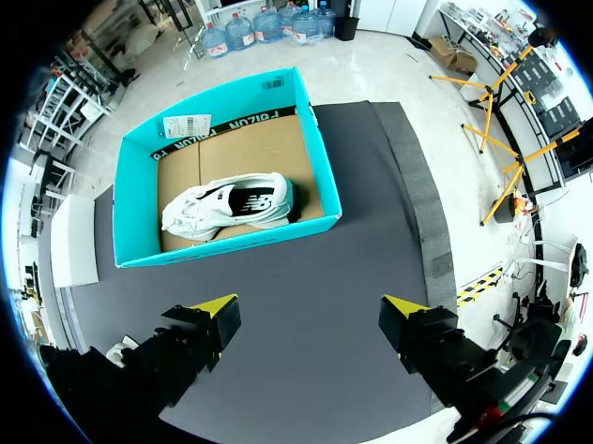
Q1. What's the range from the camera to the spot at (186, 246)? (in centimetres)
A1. 39.2 cm

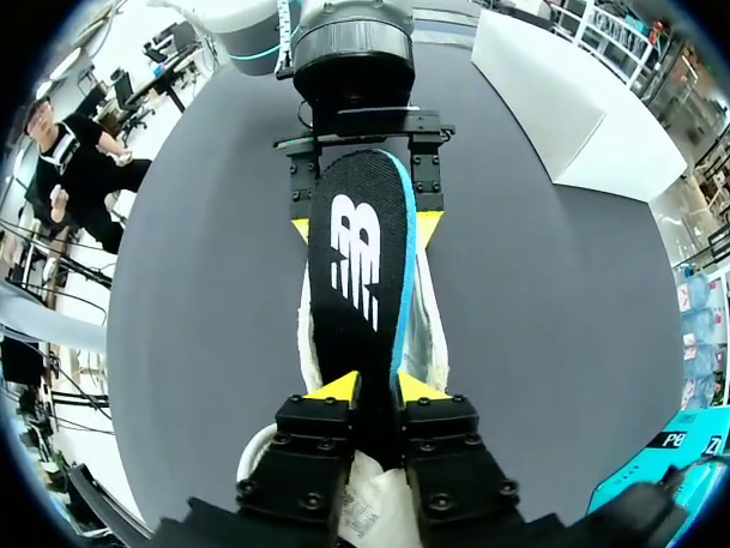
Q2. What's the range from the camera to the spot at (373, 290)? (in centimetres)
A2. 11.3 cm

